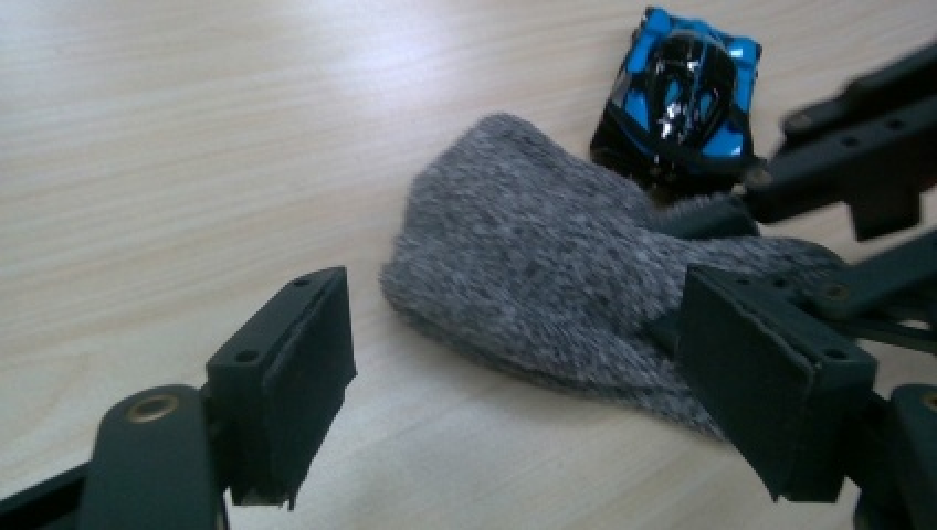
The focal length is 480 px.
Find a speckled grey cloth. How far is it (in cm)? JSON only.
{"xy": [531, 274], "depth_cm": 14.9}
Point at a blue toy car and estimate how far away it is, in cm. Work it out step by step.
Pixel: (672, 138)
Endpoints: (616, 82), (751, 131)
Size in the image = sqrt((751 - 616)^2 + (131 - 82)^2) = 144 px
Physical size ≈ 6.2 cm
Depth = focal length * physical size / size in the image = 480 * 6.2 / 144 = 20.7 cm
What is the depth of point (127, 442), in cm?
5.9
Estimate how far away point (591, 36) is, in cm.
28.5
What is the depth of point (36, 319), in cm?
15.4
